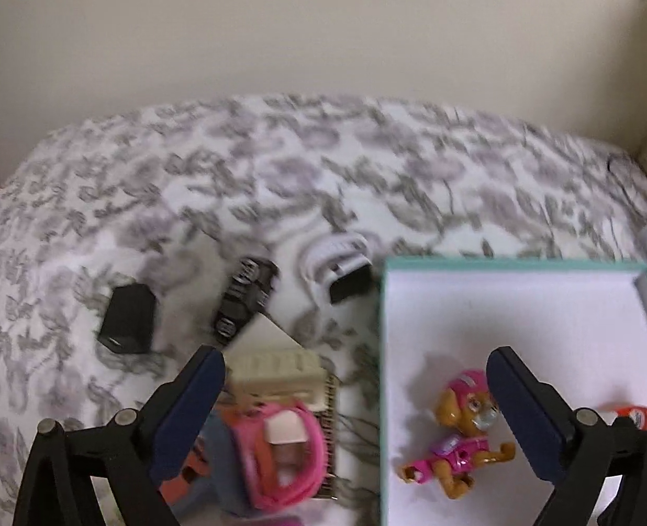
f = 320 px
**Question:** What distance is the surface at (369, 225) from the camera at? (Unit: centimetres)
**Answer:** Roughly 28.1 cm.

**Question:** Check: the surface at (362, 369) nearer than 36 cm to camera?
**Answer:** Yes

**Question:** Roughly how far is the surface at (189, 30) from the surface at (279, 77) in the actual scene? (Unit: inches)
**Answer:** 7.1 in or so.

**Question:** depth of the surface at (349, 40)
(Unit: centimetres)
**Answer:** About 37.9 cm from the camera.

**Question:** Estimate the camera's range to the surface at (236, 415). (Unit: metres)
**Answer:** I'd say 0.153 m.

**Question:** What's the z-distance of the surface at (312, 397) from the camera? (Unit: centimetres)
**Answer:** Roughly 16.4 cm.

